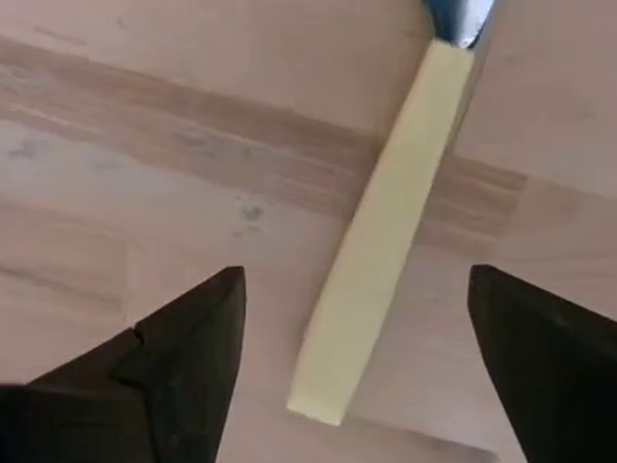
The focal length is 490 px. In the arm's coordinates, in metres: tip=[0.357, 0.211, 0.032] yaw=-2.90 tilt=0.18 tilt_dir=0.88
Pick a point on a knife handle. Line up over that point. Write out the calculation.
Knife handle: pixel (352, 309)
Where the gripper would land: (363, 219)
Error right in the image ≈ -0.002 m
Error up in the image ≈ -0.029 m
Image right, in the arm's axes = (cos(yaw), sin(yaw)) = (cos(-2.90), sin(-2.90)) = (-0.971, -0.239)
Image up, in the arm's axes = (-sin(yaw), cos(yaw)) = (0.239, -0.971)
Move = error right · image right + error up · image up = -0.002 · (-0.971, -0.239) + (-0.029) · (0.239, -0.971) = (-0.005, 0.029) m
Target = tip + move = (0.357, 0.211) + (-0.005, 0.029) = (0.352, 0.240) m
Distance to move = √((-0.005)² + 0.029²) = 0.029 m
Already lined up (within 0.02 m)? 0.029 ≥ 0.02, so no
